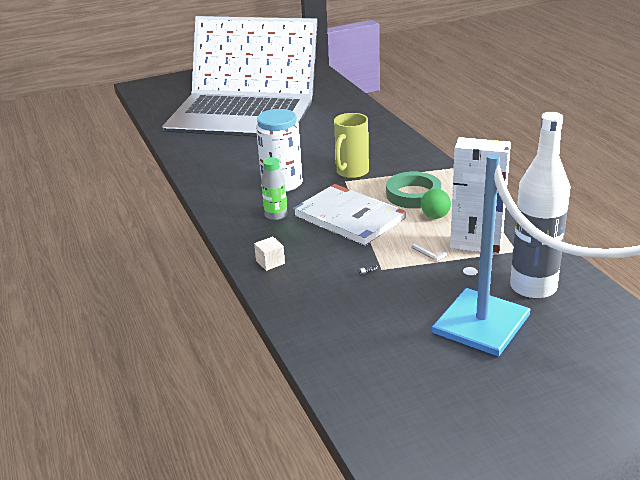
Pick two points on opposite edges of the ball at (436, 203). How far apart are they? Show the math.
Real size ≈ 5.4 cm
Opposite edges: (436, 189), (436, 218)
Size in pixels = 218 - 189 = 29 px
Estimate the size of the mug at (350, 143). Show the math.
Real size ≈ 13.4 cm
Opposite edges: (350, 113), (352, 177)
Size in pixels = sqrt((352 - 350)^2 + (177 - 113)^2) = 64 px
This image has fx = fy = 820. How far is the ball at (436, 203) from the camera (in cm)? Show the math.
Distance = focal length * real size / size in pixels = 820 * 5.4 / 29 = 152.7 cm
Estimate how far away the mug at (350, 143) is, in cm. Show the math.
Distance = focal length * real size / size in pixels = 820 * 13.4 / 64 = 171.7 cm
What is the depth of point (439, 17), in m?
5.044
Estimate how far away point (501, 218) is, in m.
1.389
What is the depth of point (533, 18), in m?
5.054
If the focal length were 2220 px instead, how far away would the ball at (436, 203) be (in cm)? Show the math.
Distance = focal length * real size / size in pixels = 2220 * 5.4 / 29 = 413.4 cm
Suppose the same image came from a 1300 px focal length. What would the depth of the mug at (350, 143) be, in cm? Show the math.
Distance = focal length * real size / size in pixels = 1300 * 13.4 / 64 = 272.2 cm
